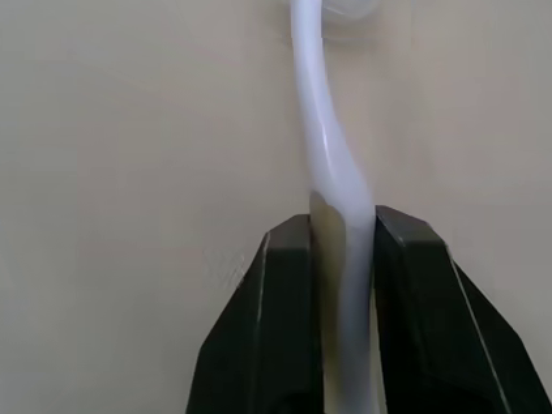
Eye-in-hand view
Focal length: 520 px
**If you stretched a string from pixel (x=311, y=242) straight to pixel (x=359, y=259), how long would it be? No need to be exact.**
1 cm

**distance from camera to pixel (x=336, y=223)? No need to be exact.**
8 cm

**Pixel (x=319, y=217) — depth? No need to be exact.**
8 cm

